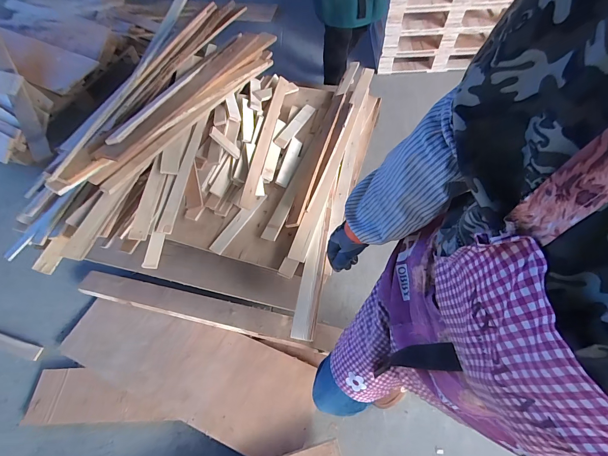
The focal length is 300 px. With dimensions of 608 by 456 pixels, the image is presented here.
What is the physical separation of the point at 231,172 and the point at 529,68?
1120 mm

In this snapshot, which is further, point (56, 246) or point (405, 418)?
point (405, 418)

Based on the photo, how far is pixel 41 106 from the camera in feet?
5.173

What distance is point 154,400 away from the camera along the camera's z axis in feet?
3.528

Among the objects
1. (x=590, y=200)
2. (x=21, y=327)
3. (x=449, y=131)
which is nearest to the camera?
(x=590, y=200)

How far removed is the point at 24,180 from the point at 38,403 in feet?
3.625

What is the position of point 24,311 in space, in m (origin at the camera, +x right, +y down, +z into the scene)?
(-1.208, 0.359, 1.292)

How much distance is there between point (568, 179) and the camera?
0.162 metres

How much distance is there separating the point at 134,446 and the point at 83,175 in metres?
0.939

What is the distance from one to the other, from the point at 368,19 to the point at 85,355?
195.5 centimetres

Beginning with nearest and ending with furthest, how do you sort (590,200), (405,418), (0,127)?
(590,200) → (405,418) → (0,127)

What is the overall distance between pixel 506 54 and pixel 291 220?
935 millimetres

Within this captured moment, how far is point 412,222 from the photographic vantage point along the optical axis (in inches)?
16.57

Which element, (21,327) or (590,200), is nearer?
(590,200)

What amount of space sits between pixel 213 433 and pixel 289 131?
3.959 feet

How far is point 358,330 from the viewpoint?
54.3 cm

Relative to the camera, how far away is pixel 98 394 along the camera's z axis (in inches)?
43.04

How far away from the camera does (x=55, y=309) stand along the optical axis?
129.6 centimetres

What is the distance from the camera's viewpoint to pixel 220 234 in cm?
112.9

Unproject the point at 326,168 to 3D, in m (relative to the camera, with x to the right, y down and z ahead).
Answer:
(0.089, -0.239, 1.208)

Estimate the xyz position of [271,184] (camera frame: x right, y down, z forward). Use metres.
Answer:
(-0.133, -0.177, 1.230)

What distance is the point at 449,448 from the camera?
3.285 ft

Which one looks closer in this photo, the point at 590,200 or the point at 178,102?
the point at 590,200
